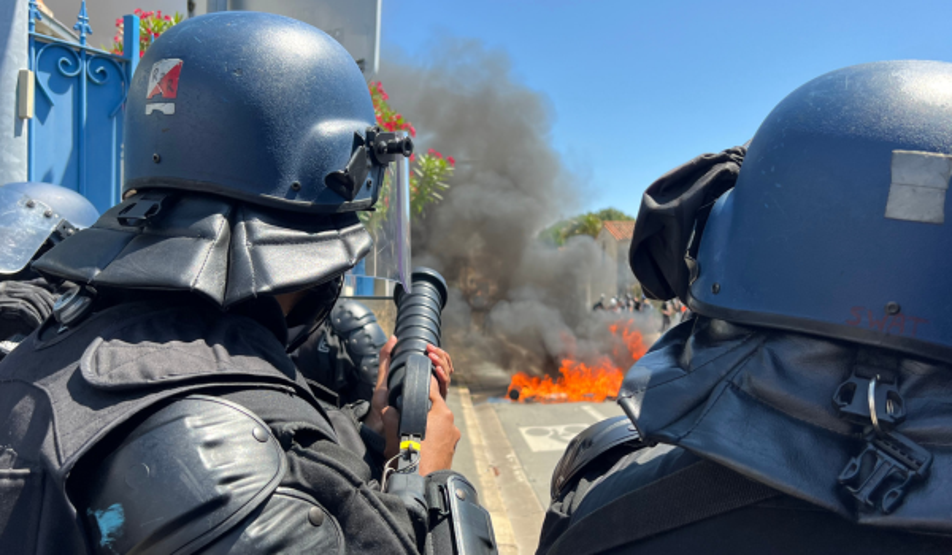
The dark blue helmet located at <256, 116> appears at a camera distance of 64.3 cm.
The real-world width of the strap buckle located at <886, 470> is close to 4.7 cm.
The estimate for the length of the dark blue helmet located at <256, 116> is 26.7 cm.
By my estimate, the helmet visor located at <386, 238> is 87.9 cm from the camera.
From the dark blue helmet located at <256, 116> to the strap buckle located at <886, 470> it is 57.6 cm.
